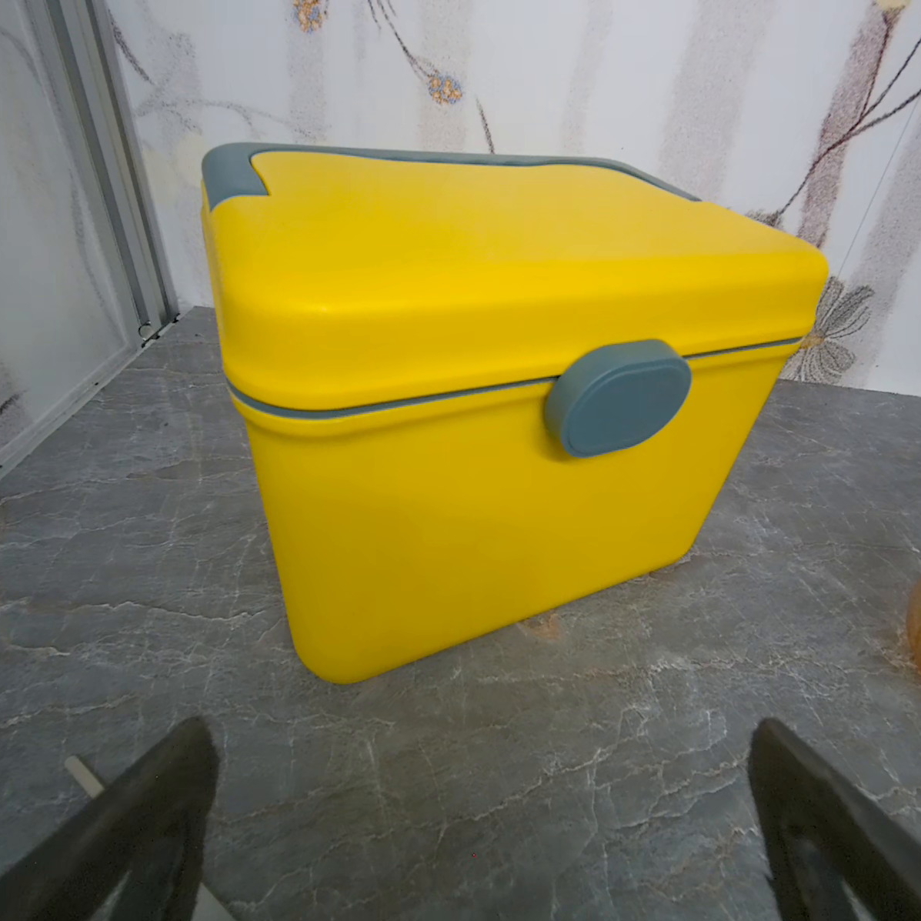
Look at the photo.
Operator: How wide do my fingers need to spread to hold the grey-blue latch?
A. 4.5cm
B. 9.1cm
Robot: A
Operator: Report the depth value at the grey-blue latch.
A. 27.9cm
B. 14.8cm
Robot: B
